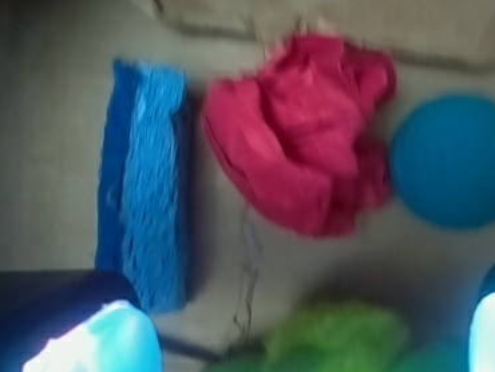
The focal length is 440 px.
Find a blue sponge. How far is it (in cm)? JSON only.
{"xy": [147, 130], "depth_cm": 11.3}
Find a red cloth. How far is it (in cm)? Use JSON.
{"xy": [284, 127], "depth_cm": 11.0}
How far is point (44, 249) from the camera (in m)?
0.133
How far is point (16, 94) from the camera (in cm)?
13.4
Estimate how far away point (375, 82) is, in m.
0.118
